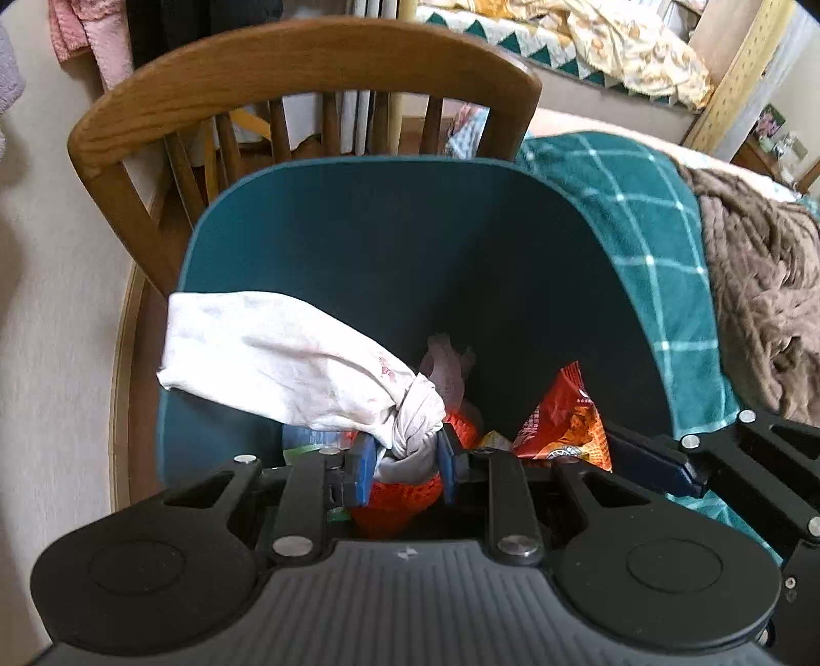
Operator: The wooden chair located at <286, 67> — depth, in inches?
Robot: 11 inches
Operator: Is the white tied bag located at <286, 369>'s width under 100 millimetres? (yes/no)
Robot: Yes
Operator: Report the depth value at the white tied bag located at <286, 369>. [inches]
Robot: 5 inches
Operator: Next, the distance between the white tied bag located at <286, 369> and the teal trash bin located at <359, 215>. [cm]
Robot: 15 centimetres
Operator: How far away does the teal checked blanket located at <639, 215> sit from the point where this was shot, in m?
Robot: 0.41 metres
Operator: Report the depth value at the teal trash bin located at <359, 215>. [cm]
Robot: 25 centimetres
